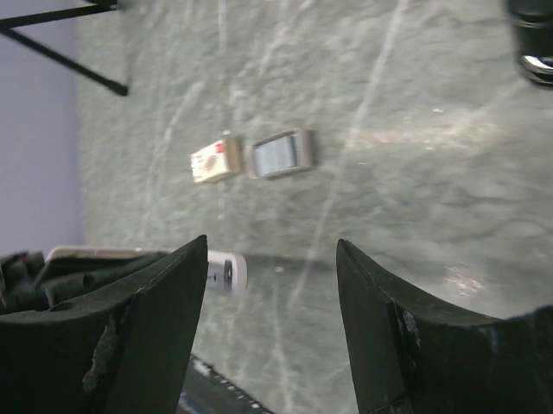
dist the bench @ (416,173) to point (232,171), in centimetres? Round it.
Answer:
17 centimetres
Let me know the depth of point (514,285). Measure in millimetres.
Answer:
169 millimetres
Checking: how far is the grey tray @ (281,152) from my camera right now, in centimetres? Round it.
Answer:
26 centimetres
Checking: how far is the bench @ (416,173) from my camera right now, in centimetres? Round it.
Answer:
20 centimetres
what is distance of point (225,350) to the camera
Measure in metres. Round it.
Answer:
0.35 metres
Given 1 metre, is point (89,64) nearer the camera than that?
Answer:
yes
